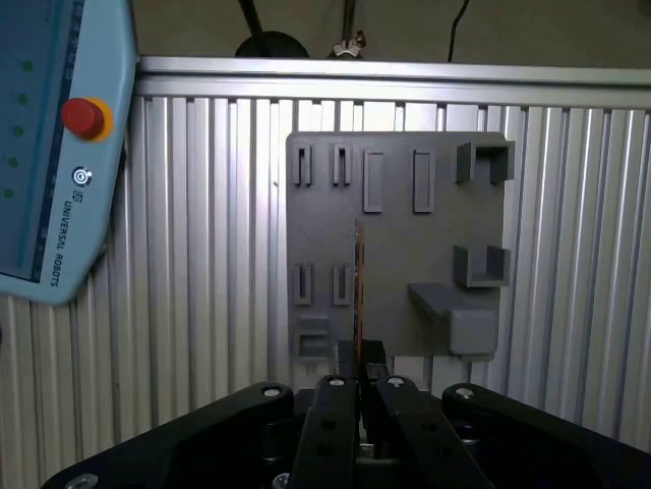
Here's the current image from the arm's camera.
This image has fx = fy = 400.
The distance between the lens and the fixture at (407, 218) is 38 centimetres.
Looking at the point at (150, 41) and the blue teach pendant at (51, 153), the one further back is the point at (150, 41).
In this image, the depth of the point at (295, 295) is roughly 37 centimetres.
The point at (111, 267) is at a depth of 40 centimetres.
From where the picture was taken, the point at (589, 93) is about 38 centimetres away.
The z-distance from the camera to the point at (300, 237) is 38 centimetres.
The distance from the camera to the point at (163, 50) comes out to 112 centimetres.
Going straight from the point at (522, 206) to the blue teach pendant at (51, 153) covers 44 centimetres.
